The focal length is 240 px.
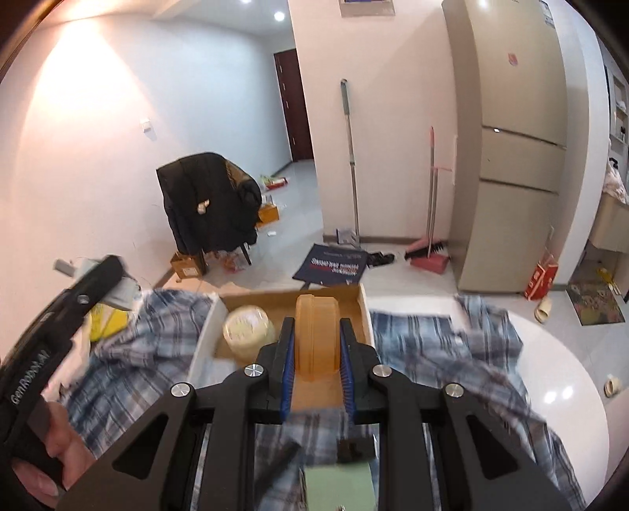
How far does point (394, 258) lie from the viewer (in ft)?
5.293

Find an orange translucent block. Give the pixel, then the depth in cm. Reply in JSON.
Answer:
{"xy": [317, 346], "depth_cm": 10.3}

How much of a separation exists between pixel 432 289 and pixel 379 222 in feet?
2.009

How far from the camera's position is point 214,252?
1.990m

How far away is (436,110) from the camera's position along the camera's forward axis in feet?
3.579

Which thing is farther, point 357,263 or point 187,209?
point 357,263

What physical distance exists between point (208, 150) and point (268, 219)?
1.016 m

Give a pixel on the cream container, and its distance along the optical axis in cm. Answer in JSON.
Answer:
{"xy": [248, 330], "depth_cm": 31.1}

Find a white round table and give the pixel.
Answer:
[558,377]

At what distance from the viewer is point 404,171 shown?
1.392 m

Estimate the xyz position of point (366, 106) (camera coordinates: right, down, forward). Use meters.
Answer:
(0.324, -0.942, 1.217)

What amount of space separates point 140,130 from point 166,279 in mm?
1290

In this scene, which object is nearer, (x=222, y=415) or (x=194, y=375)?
(x=222, y=415)

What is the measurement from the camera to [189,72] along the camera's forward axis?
5.292 feet

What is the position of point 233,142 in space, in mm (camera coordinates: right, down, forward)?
(-965, -1440, 2544)

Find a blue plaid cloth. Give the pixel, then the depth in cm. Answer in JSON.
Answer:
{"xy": [433, 334], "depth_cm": 30.5}

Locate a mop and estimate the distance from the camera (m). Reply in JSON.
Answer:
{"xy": [352, 157], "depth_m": 1.422}

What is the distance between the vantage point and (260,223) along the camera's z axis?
2.270 meters

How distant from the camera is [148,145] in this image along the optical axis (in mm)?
1451

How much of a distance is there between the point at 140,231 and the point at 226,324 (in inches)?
68.98

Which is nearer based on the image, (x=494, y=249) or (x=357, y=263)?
(x=494, y=249)

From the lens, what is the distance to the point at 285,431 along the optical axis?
24.1 centimetres

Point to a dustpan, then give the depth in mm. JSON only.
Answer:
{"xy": [429, 260], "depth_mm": 1442}
